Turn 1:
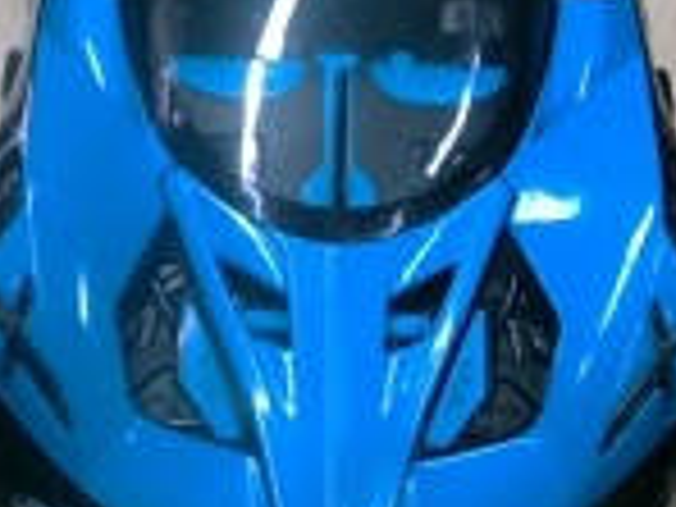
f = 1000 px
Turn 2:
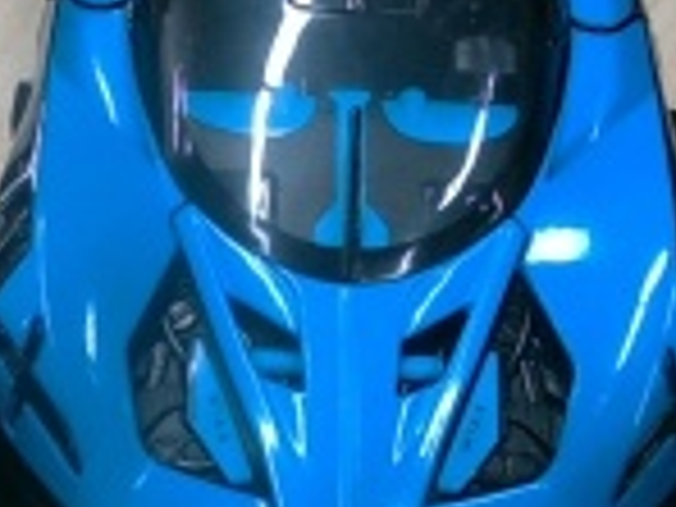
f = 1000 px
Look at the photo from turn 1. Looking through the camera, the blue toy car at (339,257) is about 3.2 in away.
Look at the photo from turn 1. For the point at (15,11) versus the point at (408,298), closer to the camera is the point at (408,298).
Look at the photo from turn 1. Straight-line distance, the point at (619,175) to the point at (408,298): 0.8 in.
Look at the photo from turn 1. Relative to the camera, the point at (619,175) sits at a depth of 3.4 in.
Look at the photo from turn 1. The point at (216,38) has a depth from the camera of 3.4 in.
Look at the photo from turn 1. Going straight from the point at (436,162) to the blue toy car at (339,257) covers 0.5 in.
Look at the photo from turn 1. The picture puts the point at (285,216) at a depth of 3.3 in.
